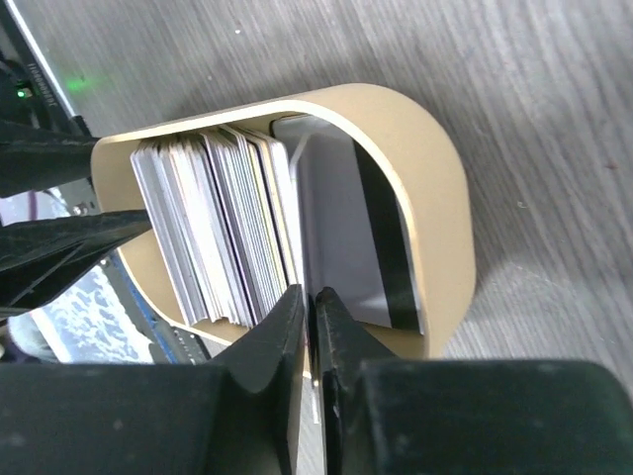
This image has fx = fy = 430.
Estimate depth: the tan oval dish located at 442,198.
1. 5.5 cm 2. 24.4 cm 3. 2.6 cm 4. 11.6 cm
4
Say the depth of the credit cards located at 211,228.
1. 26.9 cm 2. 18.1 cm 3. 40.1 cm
2
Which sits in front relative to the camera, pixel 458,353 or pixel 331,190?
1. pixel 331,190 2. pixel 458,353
1
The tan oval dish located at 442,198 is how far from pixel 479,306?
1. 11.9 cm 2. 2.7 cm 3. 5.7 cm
3
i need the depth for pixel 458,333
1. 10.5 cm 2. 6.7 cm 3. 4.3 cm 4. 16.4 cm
4
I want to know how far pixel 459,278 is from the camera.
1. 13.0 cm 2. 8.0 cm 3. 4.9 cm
1
